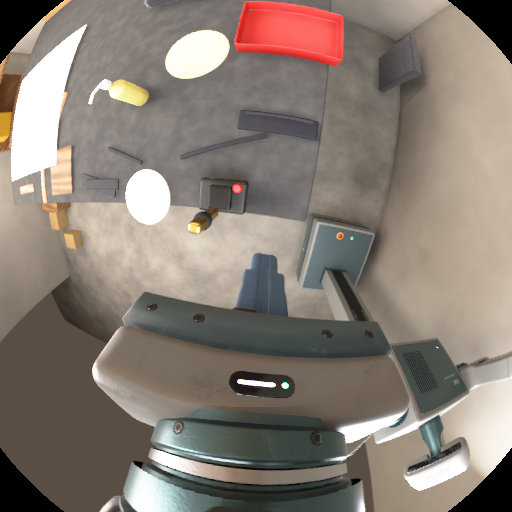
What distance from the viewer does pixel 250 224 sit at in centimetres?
143.5

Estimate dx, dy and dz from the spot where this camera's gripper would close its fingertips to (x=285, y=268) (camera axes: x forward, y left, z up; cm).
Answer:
(141.5, -23.7, -9.6)

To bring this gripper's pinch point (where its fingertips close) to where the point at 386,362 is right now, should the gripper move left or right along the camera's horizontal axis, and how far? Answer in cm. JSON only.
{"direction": "right", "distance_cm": 4.3}

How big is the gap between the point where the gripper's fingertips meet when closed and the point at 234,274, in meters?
1.49

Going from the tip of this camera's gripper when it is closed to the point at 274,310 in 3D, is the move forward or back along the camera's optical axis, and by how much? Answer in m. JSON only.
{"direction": "back", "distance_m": 0.067}

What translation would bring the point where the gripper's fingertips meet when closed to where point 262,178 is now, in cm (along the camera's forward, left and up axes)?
(35.1, -1.2, 22.6)

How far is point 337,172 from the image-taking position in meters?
1.21

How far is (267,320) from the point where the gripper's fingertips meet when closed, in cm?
9.3

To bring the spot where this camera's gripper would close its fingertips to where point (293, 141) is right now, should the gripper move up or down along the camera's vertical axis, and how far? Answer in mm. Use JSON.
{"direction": "up", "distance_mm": 323}

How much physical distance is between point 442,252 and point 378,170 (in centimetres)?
80.3

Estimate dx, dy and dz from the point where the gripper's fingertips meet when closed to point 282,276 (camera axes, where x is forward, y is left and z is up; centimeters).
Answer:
(-3.5, -1.1, -0.7)

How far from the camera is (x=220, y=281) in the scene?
1.68 meters

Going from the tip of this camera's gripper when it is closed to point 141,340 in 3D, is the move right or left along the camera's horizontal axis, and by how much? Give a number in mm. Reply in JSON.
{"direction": "left", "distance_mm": 45}

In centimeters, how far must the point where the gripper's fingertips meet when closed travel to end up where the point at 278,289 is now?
5.1

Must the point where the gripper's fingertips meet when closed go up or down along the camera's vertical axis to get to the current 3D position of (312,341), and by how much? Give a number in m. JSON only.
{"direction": "down", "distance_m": 0.025}

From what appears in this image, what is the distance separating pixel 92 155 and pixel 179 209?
3.061 ft

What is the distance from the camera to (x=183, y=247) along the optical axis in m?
1.56

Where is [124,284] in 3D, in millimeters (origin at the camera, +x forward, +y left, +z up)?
(1811, 1485, -322)

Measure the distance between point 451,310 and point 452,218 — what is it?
457 millimetres

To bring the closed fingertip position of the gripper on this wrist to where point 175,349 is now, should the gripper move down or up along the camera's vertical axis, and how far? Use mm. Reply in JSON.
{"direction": "down", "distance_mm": 23}
